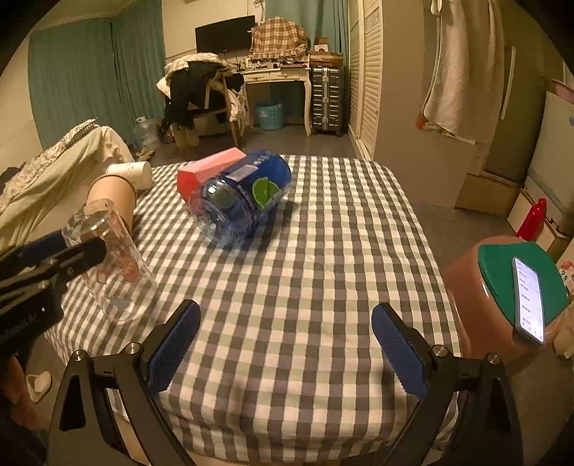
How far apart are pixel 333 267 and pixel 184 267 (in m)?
0.15

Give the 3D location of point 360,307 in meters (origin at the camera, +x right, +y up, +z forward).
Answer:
(0.060, -0.054, 0.169)

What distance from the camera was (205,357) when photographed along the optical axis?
0.14 meters

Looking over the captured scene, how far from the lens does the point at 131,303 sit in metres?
0.16

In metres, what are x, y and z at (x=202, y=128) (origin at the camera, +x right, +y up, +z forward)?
(-0.933, 1.238, 2.085)

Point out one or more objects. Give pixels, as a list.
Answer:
- phone (526, 298)

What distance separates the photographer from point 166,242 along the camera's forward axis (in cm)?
24.0

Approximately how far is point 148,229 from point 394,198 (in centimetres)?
34.3

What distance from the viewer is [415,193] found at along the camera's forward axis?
3.596ft

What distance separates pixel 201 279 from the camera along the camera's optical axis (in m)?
0.20

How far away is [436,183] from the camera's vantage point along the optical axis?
101.9 centimetres

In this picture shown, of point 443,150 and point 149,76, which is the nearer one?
point 443,150

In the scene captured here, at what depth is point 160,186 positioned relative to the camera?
0.35 meters

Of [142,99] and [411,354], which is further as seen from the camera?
[142,99]

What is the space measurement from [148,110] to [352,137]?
2.91 meters

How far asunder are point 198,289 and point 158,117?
3.43 metres

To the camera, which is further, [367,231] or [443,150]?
[443,150]

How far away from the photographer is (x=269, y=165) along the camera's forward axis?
235mm
